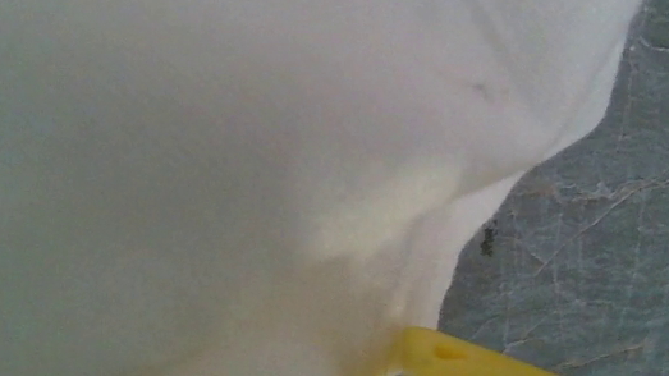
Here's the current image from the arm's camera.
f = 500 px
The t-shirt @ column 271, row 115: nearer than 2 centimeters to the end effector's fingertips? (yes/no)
No
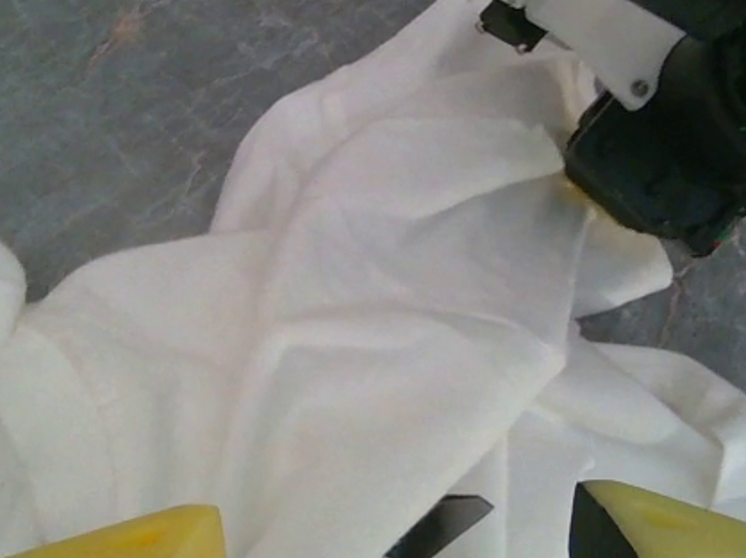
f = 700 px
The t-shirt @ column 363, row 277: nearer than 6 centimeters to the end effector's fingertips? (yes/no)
No
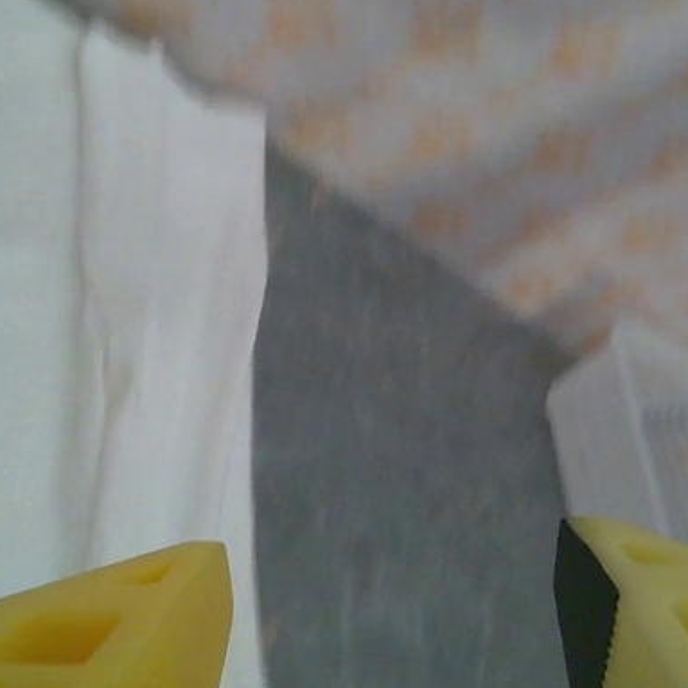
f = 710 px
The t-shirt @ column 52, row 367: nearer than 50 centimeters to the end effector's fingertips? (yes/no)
Yes
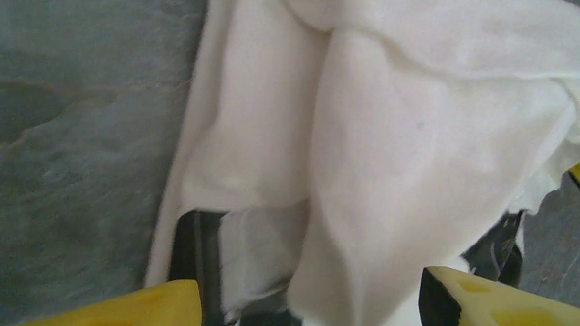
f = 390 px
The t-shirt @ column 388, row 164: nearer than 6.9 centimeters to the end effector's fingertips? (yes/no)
Yes
